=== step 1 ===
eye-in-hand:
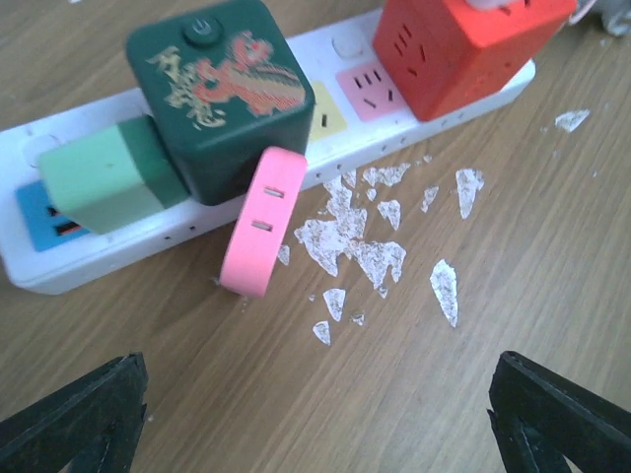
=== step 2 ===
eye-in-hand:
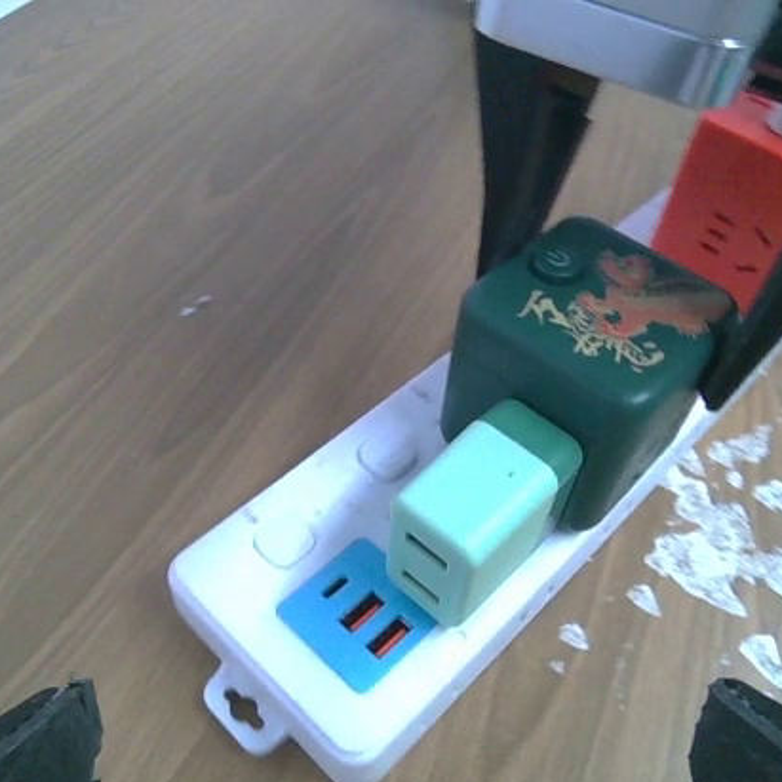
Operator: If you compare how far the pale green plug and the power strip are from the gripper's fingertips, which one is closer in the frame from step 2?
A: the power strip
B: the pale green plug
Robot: B: the pale green plug
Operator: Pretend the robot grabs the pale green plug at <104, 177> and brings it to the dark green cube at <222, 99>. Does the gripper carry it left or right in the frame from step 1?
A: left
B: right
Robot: B: right
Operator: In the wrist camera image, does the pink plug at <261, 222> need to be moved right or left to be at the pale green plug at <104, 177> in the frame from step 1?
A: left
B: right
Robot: A: left
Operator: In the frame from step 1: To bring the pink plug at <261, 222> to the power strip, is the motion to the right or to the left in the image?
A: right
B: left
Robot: B: left
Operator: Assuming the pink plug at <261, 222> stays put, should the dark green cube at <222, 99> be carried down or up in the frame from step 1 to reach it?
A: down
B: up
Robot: A: down
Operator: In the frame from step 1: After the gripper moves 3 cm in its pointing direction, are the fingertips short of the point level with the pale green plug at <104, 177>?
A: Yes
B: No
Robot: A: Yes
